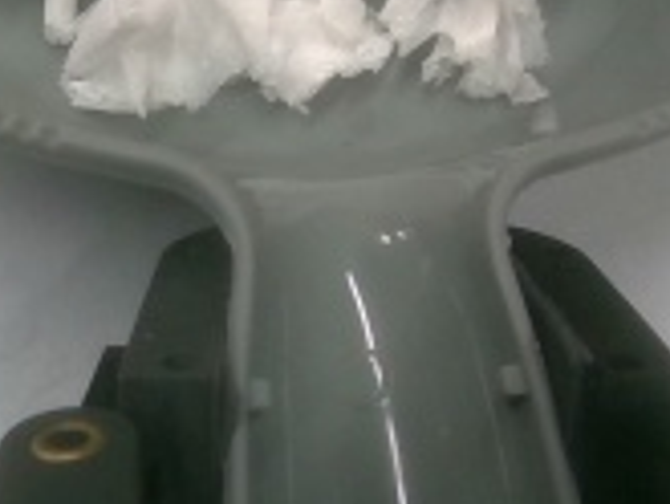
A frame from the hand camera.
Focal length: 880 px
- the spot at pixel (546, 42) to the spot at pixel (286, 50) straight line (mm): 38
- the spot at pixel (546, 42) depth value (mm): 121
- the spot at pixel (282, 241) vs the spot at pixel (54, 461) farther: spot at pixel (282, 241)
- farther object (the spot at pixel (330, 128) | the spot at pixel (667, 286)): spot at pixel (667, 286)
- estimated depth of the spot at pixel (286, 50) (mm): 104
- depth at the spot at pixel (241, 111) (mm): 103
- the spot at pixel (667, 286) / the spot at pixel (241, 111) distance (mm): 69
